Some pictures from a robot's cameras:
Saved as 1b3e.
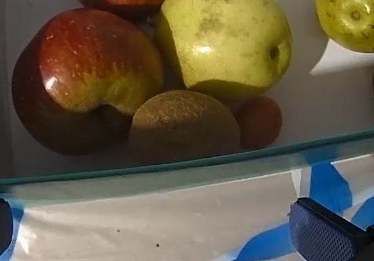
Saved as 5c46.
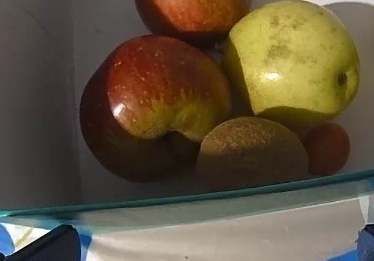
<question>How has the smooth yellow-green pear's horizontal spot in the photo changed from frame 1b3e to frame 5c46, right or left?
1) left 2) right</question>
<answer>2</answer>
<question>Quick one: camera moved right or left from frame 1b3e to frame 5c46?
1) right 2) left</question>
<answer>2</answer>
